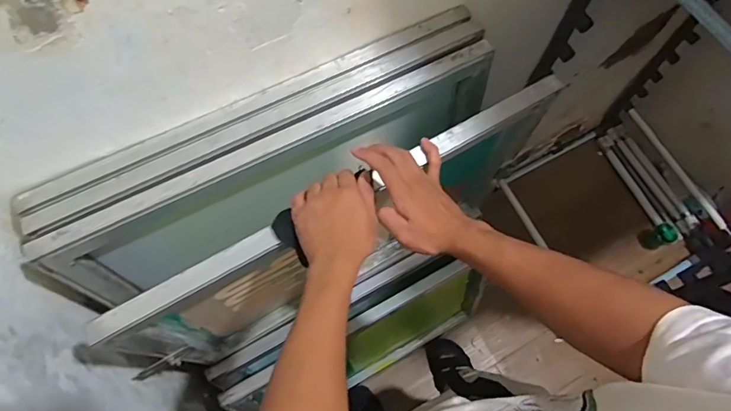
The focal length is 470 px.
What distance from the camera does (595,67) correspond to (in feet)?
4.05

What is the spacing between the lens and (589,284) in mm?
423

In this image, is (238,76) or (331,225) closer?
(331,225)

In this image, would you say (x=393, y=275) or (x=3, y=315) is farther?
(x=393, y=275)

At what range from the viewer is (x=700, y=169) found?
144.8 cm

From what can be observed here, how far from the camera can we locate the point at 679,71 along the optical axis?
1.34 meters

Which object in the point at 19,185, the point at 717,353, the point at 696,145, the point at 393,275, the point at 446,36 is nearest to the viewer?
the point at 717,353

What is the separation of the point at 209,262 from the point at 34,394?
0.24 metres

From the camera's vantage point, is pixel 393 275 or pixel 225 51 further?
pixel 393 275

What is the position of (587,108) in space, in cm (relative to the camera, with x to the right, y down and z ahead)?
(70.9, -31.1, 148.7)

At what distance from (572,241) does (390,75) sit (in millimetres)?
1123

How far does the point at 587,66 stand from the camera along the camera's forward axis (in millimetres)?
1245

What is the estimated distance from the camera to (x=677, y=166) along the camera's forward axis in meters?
1.46

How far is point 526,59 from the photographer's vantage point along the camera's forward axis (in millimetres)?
978

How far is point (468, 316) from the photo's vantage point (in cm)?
141.7

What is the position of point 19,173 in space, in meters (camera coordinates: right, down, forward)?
(-0.419, -0.039, 0.566)

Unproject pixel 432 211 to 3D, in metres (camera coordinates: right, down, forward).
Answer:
(0.077, 0.007, 0.541)

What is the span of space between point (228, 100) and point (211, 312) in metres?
0.34

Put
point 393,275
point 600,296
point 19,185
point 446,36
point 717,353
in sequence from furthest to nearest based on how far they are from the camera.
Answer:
point 393,275 > point 446,36 > point 19,185 > point 600,296 > point 717,353

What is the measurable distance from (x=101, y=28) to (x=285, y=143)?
25.1 centimetres

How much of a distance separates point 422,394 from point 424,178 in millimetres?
994

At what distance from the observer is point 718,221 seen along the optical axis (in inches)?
53.94

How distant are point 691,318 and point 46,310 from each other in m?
0.74
